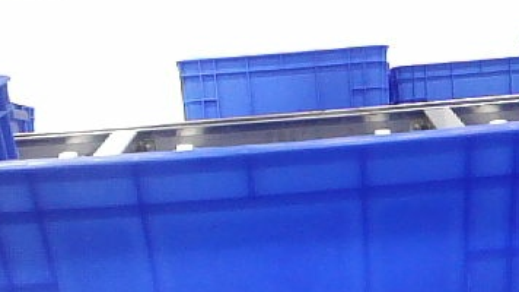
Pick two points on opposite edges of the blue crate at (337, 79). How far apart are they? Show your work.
Real span ≈ 42.3 cm
Edges: (183, 90), (388, 74)
Span in pixels = sqrt((388 - 183)^2 + (90 - 74)^2) = 206 px
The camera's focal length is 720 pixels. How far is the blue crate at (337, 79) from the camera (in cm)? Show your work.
Depth = focal length * real span / span in pixels = 720 * 42.3 / 206 = 147.8 cm
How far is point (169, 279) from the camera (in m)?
0.468
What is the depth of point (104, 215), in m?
0.450
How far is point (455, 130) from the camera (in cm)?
44.1
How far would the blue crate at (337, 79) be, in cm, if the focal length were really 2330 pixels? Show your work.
Depth = focal length * real span / span in pixels = 2330 * 42.3 / 206 = 478.4 cm
